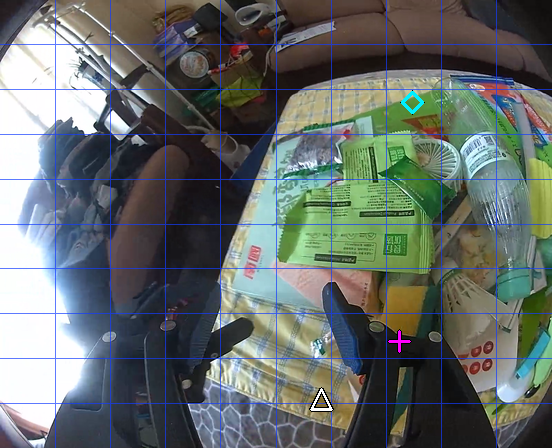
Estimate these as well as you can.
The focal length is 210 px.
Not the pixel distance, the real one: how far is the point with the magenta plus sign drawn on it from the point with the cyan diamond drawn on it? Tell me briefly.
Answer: About 12 inches, straight-line.
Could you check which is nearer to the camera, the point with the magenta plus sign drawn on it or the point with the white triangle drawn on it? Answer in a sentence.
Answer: The point with the magenta plus sign drawn on it is in front.
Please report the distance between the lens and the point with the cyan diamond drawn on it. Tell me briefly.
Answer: 8 inches from the camera.
